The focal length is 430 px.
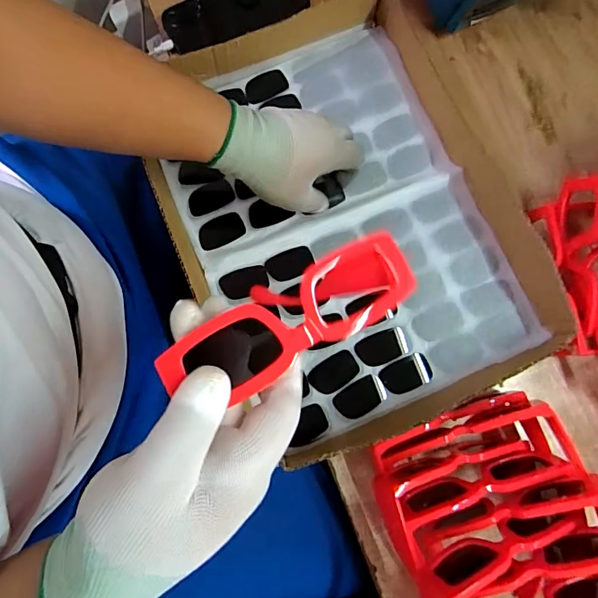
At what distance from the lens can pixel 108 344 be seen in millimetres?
346

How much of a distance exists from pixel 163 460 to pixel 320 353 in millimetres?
266

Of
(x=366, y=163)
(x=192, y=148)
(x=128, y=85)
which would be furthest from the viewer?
(x=366, y=163)

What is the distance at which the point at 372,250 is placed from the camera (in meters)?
0.251

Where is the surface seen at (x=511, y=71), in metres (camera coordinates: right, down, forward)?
(0.244, -0.266, 0.518)

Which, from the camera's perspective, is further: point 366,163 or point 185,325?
point 366,163

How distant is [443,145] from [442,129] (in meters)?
0.018

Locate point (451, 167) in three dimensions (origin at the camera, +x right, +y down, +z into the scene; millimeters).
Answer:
(161, -142, 480)

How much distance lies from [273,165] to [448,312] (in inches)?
9.20

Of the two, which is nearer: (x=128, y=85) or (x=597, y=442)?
(x=128, y=85)

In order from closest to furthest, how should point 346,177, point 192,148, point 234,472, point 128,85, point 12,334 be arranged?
point 234,472 < point 12,334 < point 128,85 < point 192,148 < point 346,177

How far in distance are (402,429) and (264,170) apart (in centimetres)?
25.3

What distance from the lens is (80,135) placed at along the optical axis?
1.040 ft

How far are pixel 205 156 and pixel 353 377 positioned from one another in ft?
0.828

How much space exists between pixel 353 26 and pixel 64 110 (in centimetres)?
34.4

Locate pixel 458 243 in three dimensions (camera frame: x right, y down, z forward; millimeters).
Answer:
(163, -60, 468)

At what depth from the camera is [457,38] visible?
0.518 meters

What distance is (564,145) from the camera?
1.677 ft

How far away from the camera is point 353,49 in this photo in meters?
0.485

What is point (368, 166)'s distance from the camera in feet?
1.578

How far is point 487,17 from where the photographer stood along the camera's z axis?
1.699 feet

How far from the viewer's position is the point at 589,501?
355 millimetres

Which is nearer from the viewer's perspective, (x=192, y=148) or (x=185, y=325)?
(x=185, y=325)
